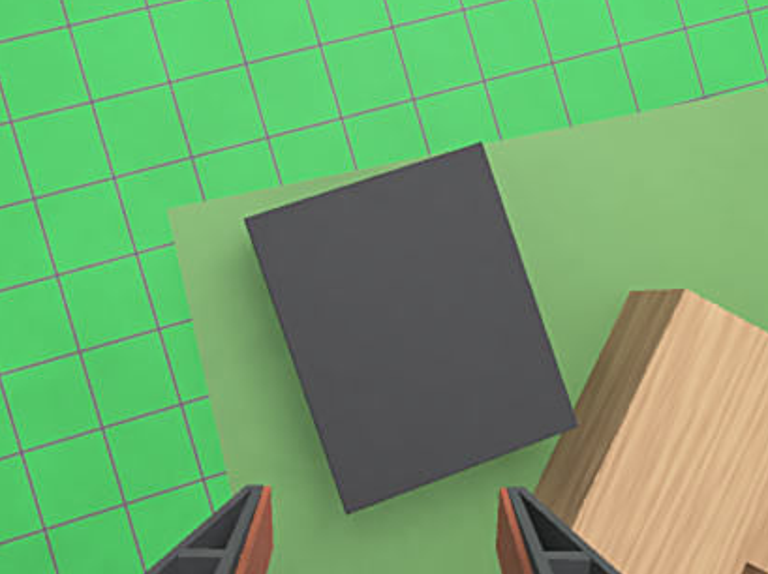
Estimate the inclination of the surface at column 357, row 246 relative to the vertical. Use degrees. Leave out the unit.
90
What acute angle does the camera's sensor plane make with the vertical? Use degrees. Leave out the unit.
84
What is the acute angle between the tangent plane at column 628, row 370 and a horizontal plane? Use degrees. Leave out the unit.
90
